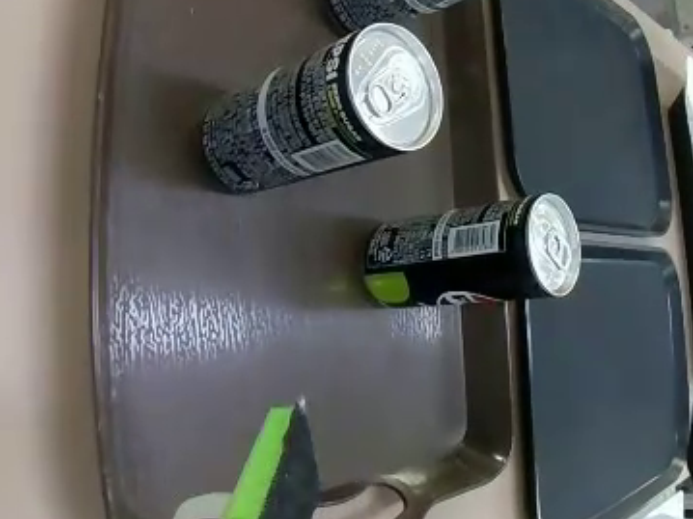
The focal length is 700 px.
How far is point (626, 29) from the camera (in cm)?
79.5
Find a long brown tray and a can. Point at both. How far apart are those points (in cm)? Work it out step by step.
Long brown tray: at (232, 313), depth ≈ 32.8 cm
Can: at (361, 101), depth ≈ 25.5 cm
Offset in the image plane ≈ 11.9 cm
Depth offset = 32.8 - 25.5 = 7.3 cm
Total distance = √(offset in the image plane² + depth offset²) = √(11.9² + 7.3²) = 14.0 cm
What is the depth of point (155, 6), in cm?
31.6
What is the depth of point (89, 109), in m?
0.29
